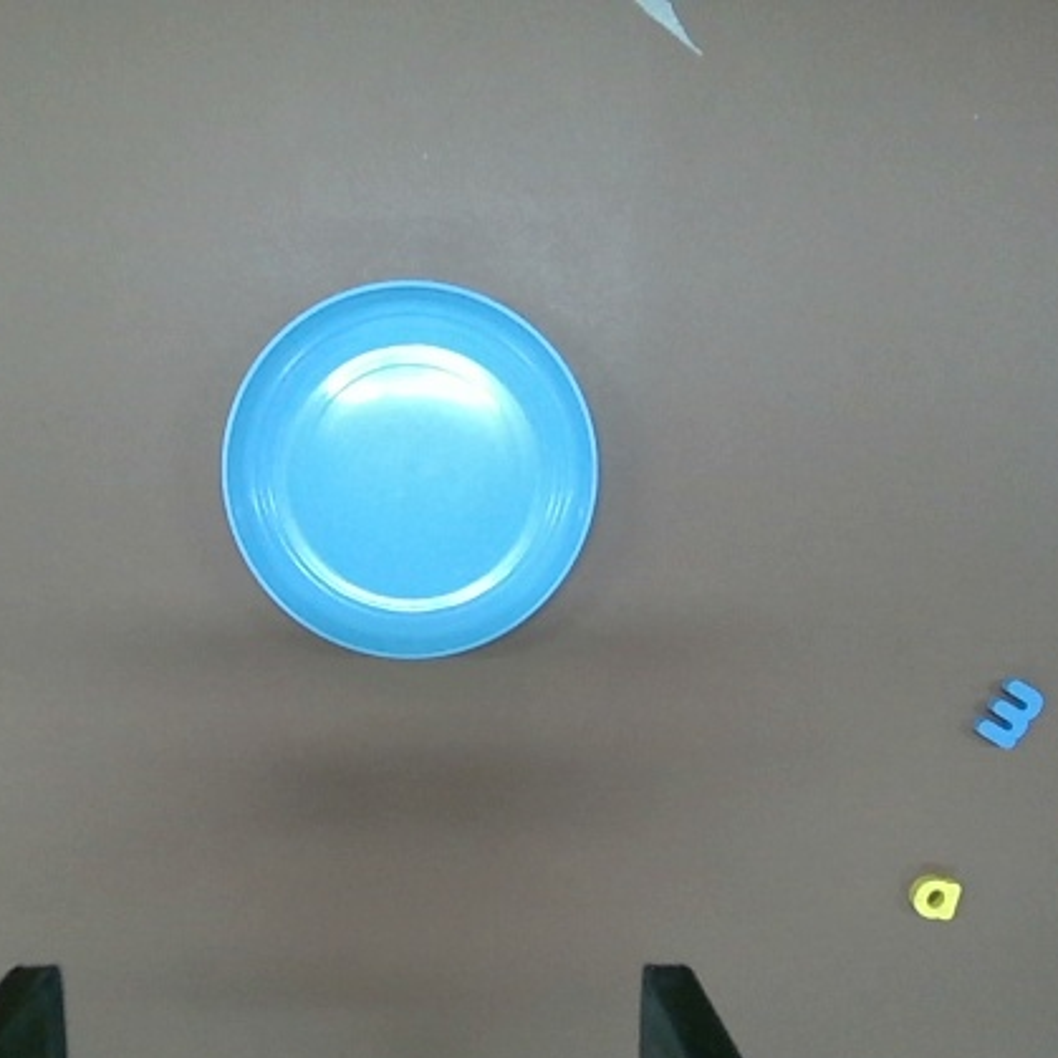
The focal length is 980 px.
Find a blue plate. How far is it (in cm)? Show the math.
Location: (412, 473)
Opposite edges: (410, 281), (410, 657)
Apparent span = 657 − 281 = 376 px
Actual span ≈ 19.7 cm
Distance from the camera = focal length × actual span / apparent span = 980 × 19.7 / 376 = 51.3 cm
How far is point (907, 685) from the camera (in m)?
0.553
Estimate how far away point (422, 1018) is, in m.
0.600
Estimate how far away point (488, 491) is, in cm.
53.1
